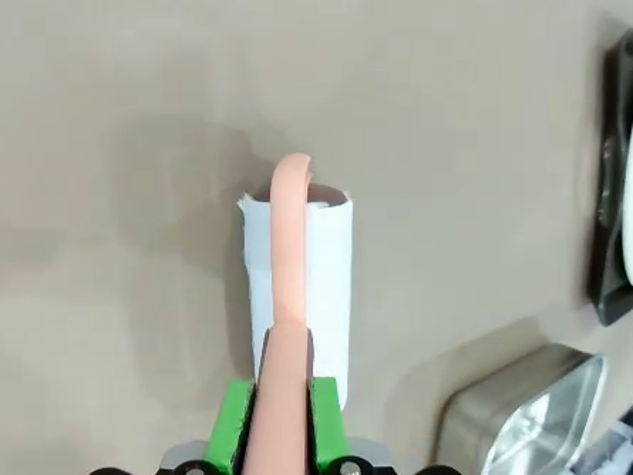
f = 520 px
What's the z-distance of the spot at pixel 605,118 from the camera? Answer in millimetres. Depth: 427 mm.
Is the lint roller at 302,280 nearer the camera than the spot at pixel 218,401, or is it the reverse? the lint roller at 302,280
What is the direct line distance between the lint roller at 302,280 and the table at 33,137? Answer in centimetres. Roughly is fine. Looks like 11 cm.
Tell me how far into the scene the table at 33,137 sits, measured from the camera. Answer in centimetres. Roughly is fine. I'd estimate 17 cm.
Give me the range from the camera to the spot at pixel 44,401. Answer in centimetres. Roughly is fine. The depth is 19 cm.
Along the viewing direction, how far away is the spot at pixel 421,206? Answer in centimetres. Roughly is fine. Somewhere near 30 cm.
